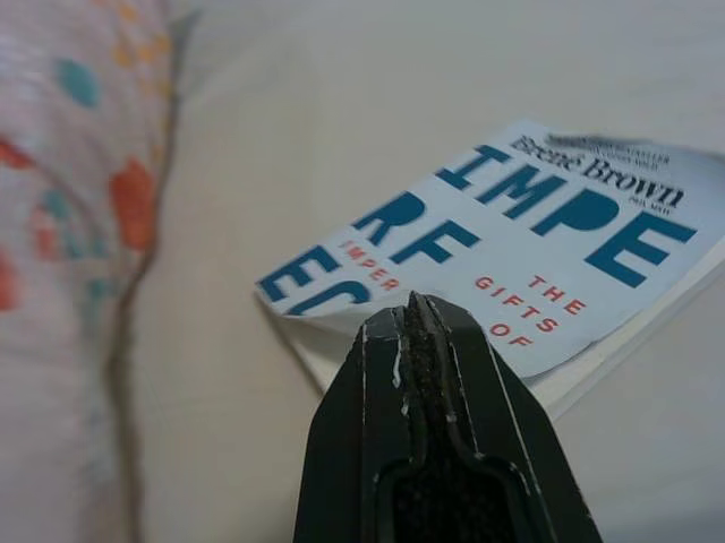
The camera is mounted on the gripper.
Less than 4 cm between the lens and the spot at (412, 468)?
No

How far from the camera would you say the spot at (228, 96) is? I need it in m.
0.387

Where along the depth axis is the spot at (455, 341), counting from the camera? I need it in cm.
7.6

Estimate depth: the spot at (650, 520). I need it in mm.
160

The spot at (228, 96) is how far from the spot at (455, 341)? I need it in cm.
37.3

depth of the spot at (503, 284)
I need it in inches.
7.8

